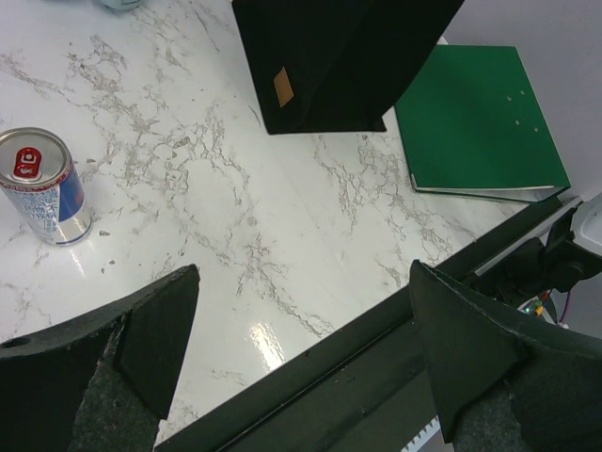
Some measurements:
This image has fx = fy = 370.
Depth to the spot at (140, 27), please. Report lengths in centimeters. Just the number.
51.0
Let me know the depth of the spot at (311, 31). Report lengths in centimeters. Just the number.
42.2
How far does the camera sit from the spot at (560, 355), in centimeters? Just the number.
6.1
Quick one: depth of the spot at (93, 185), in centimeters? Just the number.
40.9
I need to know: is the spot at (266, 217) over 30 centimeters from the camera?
yes
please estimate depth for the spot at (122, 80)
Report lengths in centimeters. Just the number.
47.0
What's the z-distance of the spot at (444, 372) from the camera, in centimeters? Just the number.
11.2
